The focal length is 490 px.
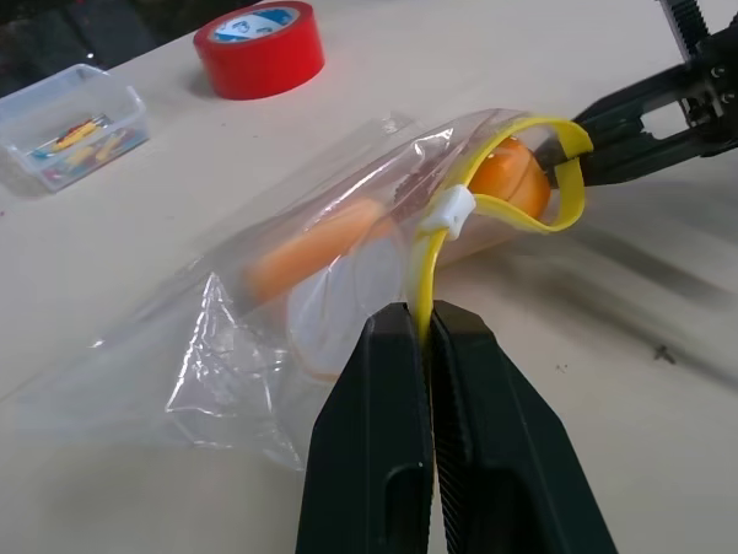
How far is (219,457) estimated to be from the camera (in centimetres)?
17.7

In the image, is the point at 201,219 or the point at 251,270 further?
the point at 201,219

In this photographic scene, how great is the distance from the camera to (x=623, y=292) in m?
0.200

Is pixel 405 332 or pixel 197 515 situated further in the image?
pixel 197 515

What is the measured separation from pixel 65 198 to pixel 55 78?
0.443 feet

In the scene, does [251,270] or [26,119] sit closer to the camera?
[251,270]

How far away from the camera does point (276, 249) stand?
216 millimetres

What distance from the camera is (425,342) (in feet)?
0.283

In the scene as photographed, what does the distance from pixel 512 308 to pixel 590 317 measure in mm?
30

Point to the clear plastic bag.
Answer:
(311,300)

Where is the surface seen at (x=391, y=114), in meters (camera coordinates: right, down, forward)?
(0.016, -0.114, 0.342)

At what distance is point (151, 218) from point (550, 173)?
237 millimetres

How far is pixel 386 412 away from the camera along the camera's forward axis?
64 mm

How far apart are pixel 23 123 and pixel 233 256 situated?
304 mm

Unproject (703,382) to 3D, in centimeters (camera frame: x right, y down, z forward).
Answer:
(11.7, 3.7, 16.8)

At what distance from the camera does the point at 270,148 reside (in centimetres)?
34.1

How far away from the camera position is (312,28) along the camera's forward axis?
40.9 cm

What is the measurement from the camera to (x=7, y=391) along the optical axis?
0.218 m
